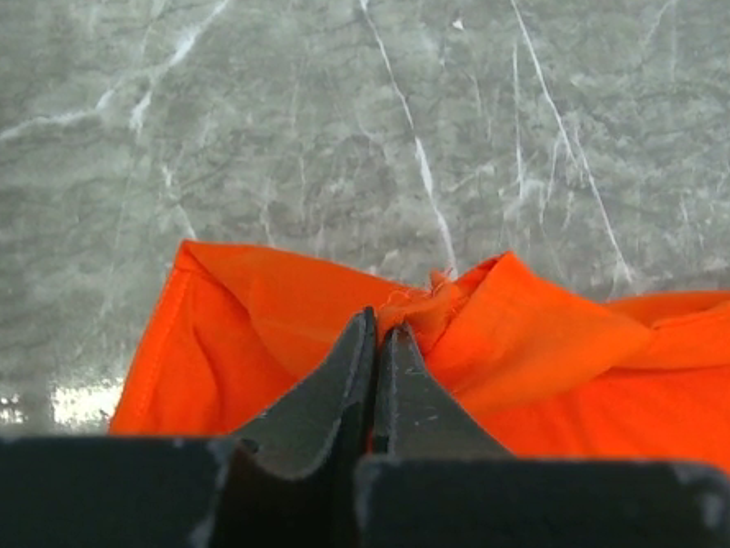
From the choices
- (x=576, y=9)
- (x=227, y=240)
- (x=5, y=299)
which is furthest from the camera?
(x=576, y=9)

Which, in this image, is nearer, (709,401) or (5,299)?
(5,299)

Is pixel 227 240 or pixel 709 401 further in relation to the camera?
pixel 709 401

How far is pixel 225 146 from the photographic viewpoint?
1.025 feet

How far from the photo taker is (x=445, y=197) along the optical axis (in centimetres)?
34.4

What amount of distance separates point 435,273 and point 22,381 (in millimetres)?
185

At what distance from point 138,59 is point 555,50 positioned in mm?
245

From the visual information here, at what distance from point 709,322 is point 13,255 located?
0.340 meters

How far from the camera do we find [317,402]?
9.4cm

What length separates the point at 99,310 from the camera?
0.279 metres

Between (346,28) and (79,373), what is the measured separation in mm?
219

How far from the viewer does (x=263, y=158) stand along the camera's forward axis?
317 millimetres

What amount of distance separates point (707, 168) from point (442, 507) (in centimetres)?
45.0

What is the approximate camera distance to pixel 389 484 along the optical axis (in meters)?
0.033

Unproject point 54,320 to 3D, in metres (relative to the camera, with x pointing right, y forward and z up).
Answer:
(-0.127, 0.273, -0.019)

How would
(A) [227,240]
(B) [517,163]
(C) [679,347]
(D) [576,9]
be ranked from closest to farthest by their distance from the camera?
(A) [227,240]
(C) [679,347]
(B) [517,163]
(D) [576,9]

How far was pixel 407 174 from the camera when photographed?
340 mm

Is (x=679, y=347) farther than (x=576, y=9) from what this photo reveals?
No

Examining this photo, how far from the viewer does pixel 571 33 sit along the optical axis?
399 millimetres

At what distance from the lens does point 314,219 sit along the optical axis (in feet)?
1.045

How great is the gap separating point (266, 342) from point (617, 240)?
0.728 feet

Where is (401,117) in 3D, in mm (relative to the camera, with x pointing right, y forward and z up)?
(20, 346, 85)

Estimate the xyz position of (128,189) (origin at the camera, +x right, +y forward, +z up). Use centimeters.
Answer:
(-10.5, 29.4, 3.8)
